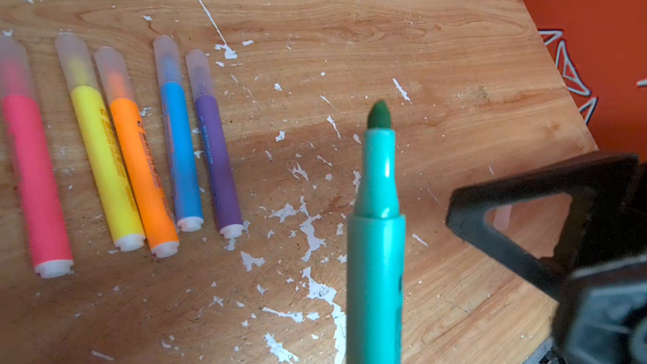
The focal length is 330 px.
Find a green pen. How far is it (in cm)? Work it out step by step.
Location: (374, 270)
Opposite edges: (346, 312), (401, 313)
Size in pixels = √((401 - 346)² + (313 - 312)²) = 55 px
Physical size ≈ 1.3 cm
Depth = focal length · physical size / size in pixels = 330 · 1.3 / 55 = 7.8 cm
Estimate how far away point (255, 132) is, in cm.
25.9
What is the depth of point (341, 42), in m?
0.332
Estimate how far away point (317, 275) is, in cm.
25.0
